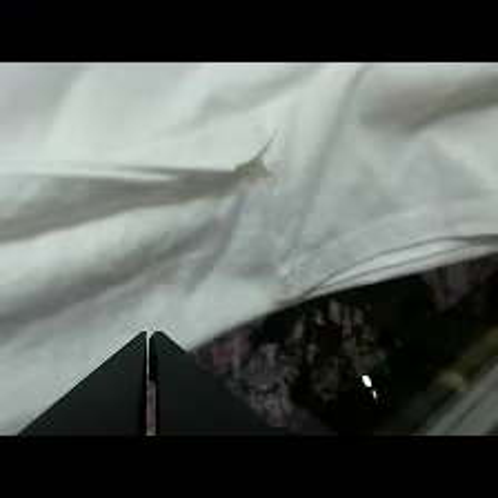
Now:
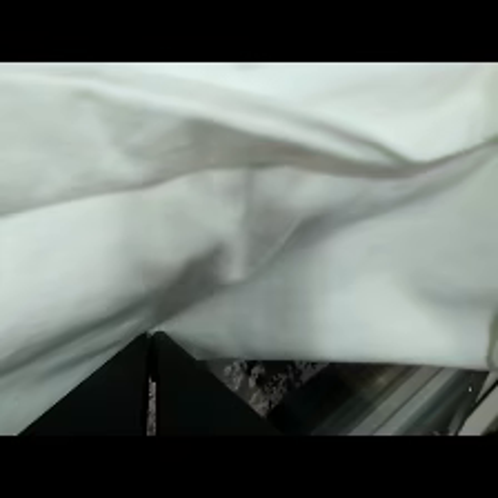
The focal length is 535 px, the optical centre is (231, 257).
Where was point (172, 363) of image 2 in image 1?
on the gripper
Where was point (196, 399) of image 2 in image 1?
on the gripper
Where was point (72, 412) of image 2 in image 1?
on the gripper
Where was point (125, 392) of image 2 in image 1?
on the gripper
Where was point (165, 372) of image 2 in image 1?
on the gripper
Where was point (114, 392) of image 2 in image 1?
on the gripper
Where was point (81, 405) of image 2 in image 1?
on the gripper
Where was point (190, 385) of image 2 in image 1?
on the gripper
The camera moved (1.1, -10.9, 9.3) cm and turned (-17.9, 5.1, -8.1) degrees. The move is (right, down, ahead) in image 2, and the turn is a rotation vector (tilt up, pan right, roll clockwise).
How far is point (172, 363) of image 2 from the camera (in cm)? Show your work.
Match in image 1: it moves with the camera, so can't triangulate
Estimated depth: about 13.4 cm
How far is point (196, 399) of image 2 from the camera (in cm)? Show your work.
Match in image 1: it moves with the camera, so can't triangulate
Estimated depth: about 11.4 cm
